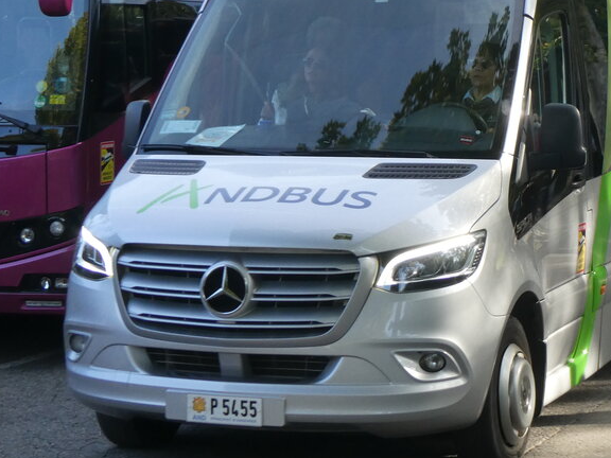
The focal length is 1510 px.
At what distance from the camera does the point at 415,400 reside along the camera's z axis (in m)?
5.95

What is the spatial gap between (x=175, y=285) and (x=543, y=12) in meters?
2.32

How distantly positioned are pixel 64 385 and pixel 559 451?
10.1 feet

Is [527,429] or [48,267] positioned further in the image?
[48,267]

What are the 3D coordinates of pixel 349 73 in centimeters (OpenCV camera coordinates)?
(20, -71, 688)

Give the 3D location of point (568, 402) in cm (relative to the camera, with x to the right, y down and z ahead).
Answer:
(139, 92, 807)

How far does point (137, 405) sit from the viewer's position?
20.4ft

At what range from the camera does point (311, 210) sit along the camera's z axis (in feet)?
19.9

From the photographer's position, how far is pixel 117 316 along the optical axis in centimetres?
625

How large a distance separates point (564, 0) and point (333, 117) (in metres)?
1.50

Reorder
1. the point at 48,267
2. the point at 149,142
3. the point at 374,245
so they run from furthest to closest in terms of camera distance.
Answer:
the point at 48,267 → the point at 149,142 → the point at 374,245

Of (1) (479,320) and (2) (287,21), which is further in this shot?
(2) (287,21)

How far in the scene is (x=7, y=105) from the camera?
9233mm

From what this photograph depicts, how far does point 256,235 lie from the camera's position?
5.97 metres

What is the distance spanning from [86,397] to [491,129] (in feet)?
6.86

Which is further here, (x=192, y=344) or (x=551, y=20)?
(x=551, y=20)

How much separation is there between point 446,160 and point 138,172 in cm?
140

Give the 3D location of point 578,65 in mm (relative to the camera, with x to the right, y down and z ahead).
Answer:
(1376, -824, 7555)

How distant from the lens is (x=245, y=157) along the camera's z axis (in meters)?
6.75

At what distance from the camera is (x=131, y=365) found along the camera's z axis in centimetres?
623

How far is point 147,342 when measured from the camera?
6.16m

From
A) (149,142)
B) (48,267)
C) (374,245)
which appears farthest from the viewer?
(48,267)

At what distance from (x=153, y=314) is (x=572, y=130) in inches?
78.3
